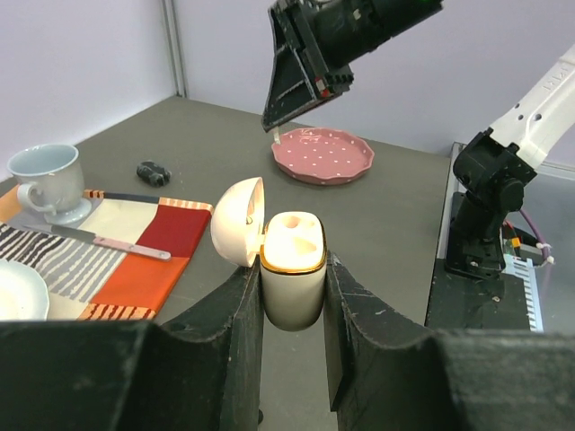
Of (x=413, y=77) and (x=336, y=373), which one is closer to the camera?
(x=336, y=373)

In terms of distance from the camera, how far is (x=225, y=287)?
0.342 ft

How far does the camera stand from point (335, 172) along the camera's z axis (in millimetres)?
645

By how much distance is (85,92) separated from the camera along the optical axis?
72.4cm

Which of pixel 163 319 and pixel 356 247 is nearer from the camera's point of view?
pixel 163 319

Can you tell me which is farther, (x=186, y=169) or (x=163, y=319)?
(x=186, y=169)

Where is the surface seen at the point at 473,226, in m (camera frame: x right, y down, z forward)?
(0.260, 0.015, 0.498)

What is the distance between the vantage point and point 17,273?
39.1 centimetres

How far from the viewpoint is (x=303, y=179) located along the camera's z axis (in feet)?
2.04

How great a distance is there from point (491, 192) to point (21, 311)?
561 millimetres

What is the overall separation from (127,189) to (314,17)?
0.42 m

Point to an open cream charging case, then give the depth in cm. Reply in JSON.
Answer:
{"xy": [292, 269], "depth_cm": 10.9}

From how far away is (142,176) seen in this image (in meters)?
0.60

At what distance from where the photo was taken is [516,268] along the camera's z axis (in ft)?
1.60

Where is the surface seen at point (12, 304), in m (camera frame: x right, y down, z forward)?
(-0.301, 0.096, 0.373)

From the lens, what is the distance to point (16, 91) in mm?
604

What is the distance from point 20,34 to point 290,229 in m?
0.72

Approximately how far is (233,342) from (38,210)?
1.657 ft
